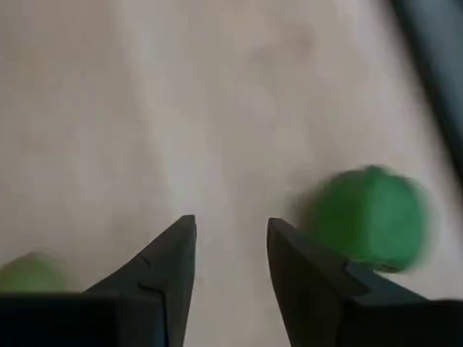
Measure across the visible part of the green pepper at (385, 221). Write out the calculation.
Physical size ≈ 8.9 cm
Edge pixels: (316, 192), (427, 239)
Apparent size = √((427 − 316)² + (239 − 192)²) = 121 px
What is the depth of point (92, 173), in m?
0.23
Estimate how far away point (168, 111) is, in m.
0.25
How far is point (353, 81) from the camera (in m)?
0.32
